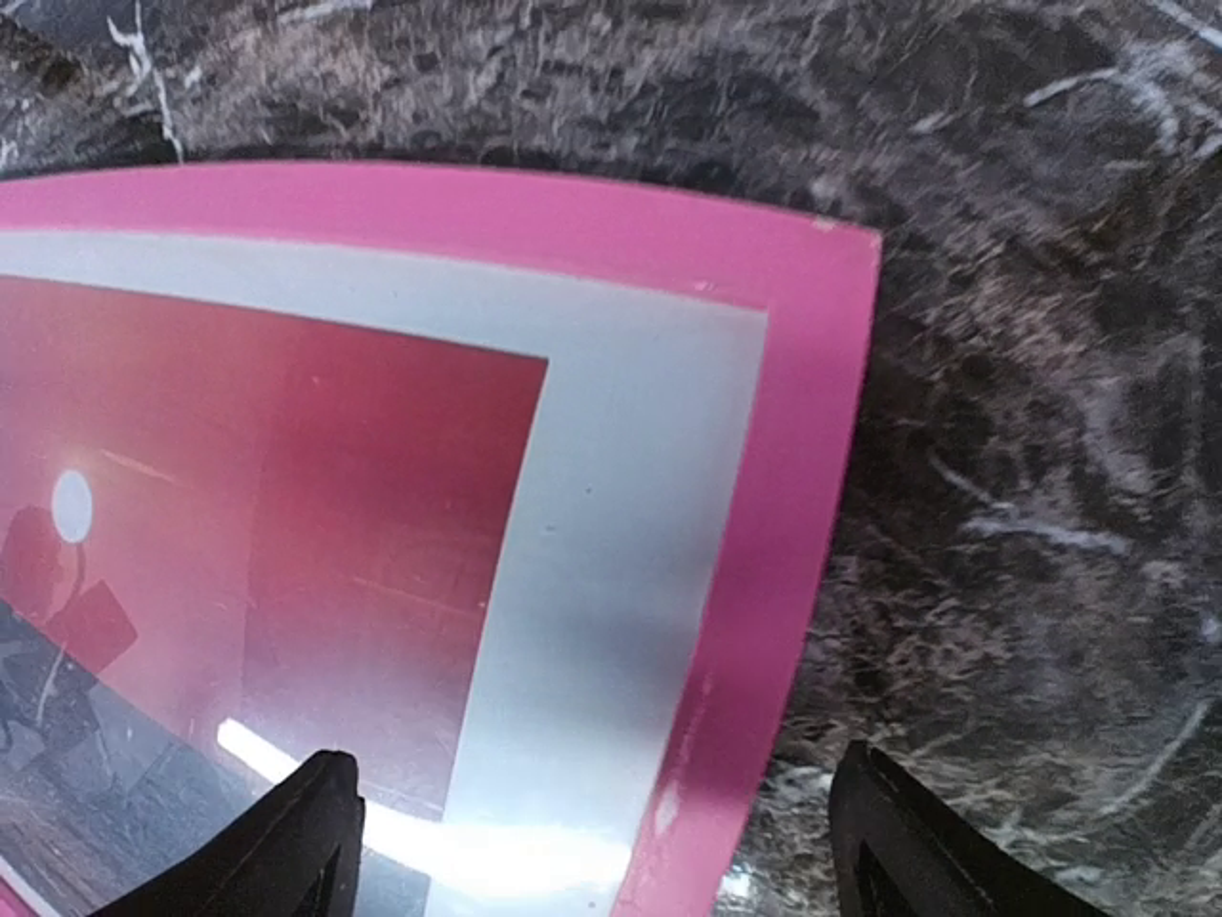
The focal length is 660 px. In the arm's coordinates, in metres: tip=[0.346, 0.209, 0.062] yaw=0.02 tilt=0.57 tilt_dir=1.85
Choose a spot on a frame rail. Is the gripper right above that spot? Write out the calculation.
Frame rail: at (802, 478)
Going straight down, the gripper lands at: (625, 724)
Error right in the image ≈ 0.035 m
Error up in the image ≈ 0.050 m
Image right, in the arm's axes = (cos(yaw), sin(yaw)) = (cos(0.02), sin(0.02)) = (1.000, 0.020)
Image up, in the arm's axes = (-sin(yaw), cos(yaw)) = (-0.020, 1.000)
Move = error right × image right + error up × image up = 0.035 × (1.000, 0.020) + 0.050 × (-0.020, 1.000) = (0.034, 0.051) m
Target = tip + move = (0.346, 0.209) + (0.034, 0.051) = (0.380, 0.260) m
Length of the move = √(0.034² + 0.051²) = 0.061 m
Lined up (within 0.02 m)? 0.061 ≥ 0.02, so no
